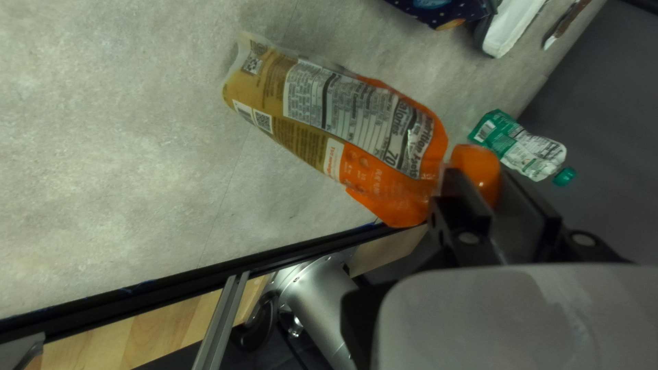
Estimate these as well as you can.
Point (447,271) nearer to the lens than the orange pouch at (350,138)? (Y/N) Y.
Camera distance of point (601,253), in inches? ~4.2 in.
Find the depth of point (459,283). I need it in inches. ~3.1 in.
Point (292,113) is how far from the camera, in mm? ~189 mm.
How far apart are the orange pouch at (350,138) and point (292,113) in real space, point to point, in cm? ~3.6 cm.
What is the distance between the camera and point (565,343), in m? ~0.066 m.
